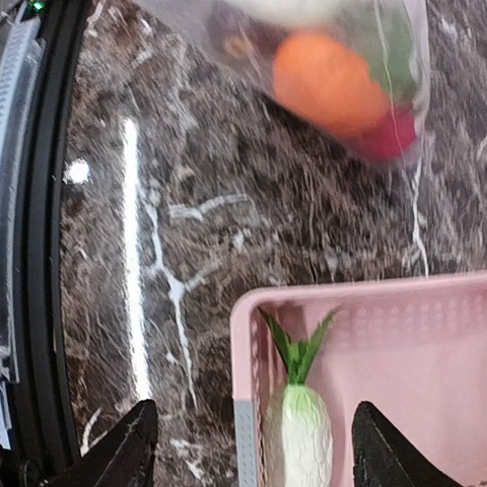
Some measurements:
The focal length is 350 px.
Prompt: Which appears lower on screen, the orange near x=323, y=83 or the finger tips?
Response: The finger tips.

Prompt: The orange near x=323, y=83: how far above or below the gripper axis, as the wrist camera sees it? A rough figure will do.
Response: Up: 9 centimetres.

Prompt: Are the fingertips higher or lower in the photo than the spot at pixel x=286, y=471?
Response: Higher.

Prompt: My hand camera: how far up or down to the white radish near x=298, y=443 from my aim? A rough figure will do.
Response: Down: 13 centimetres.

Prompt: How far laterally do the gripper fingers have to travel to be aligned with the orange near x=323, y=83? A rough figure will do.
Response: Right: 4 centimetres.

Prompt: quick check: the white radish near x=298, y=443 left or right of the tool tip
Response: Right.

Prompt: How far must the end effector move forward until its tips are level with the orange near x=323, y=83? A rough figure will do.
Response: 15 centimetres.

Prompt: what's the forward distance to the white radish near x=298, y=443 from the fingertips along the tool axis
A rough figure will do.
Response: 7 centimetres.

